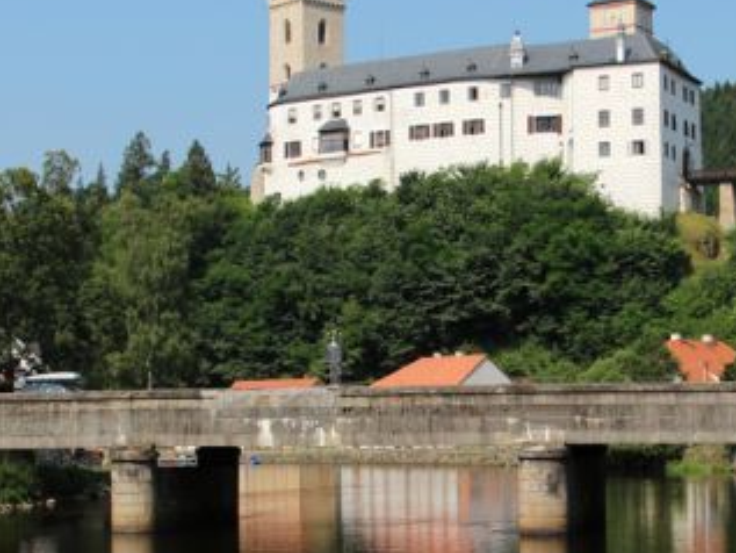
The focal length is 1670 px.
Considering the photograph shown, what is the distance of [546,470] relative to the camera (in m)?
56.9

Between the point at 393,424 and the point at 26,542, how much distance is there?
13881 mm

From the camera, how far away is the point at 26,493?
75.7m

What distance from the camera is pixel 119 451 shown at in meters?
62.5

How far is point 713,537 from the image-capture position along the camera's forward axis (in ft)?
192

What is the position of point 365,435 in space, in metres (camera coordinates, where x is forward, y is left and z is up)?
(59.42, 0.08, -5.66)

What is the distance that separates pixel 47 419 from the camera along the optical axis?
62280mm

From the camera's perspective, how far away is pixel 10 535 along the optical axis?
206 ft

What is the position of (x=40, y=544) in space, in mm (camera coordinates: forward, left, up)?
(59489, 11579, -9507)

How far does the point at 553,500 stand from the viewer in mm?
56437

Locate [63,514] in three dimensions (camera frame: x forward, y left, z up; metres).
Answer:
(73.44, 13.28, -10.42)

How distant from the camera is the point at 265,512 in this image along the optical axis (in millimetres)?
75047

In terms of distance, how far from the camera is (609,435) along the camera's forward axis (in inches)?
2233

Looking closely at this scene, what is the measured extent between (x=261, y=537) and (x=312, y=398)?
19.5 feet
